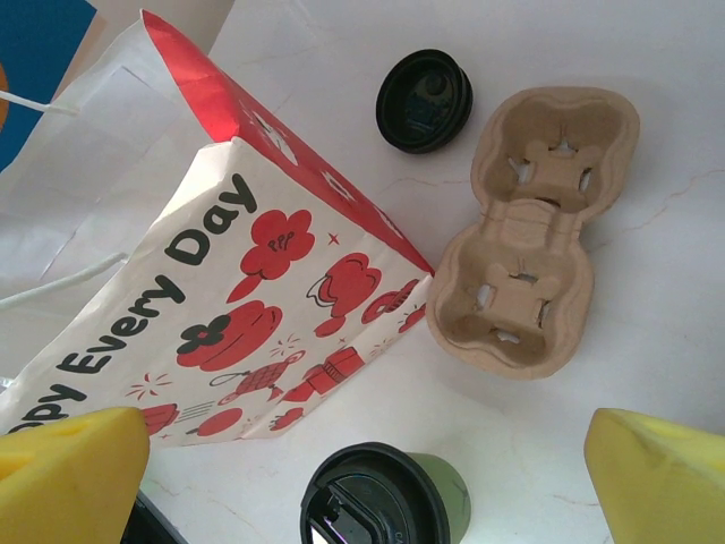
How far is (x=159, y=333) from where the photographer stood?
198 millimetres

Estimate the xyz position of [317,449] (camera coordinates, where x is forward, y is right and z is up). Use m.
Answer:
(0.395, -0.038, -0.158)

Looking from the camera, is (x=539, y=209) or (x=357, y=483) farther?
(x=539, y=209)

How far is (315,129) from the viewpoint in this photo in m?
0.508

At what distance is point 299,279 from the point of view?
23.3 cm

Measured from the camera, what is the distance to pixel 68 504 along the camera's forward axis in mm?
72

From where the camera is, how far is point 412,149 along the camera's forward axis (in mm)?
406

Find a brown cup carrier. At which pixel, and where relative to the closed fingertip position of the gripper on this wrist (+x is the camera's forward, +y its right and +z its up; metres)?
[532,232], offset (0.214, 0.119, 0.061)

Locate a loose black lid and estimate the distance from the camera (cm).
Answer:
(423,100), 41.9 cm

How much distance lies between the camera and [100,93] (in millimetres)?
228

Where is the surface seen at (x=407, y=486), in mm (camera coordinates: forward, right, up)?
(235, 25, -114)

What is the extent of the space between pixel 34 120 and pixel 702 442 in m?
0.713

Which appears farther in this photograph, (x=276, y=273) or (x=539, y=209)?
(x=539, y=209)

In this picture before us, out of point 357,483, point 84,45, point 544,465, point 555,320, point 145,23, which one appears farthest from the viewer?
point 84,45

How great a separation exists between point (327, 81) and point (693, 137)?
36.7 cm

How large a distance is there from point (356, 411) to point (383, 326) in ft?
0.299

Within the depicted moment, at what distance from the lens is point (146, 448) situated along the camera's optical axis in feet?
0.318

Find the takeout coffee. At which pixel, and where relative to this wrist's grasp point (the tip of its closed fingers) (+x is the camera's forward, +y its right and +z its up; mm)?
(385, 502), offset (138, 12, -87)

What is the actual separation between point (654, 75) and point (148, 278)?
0.392 m

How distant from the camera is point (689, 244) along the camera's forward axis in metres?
0.304
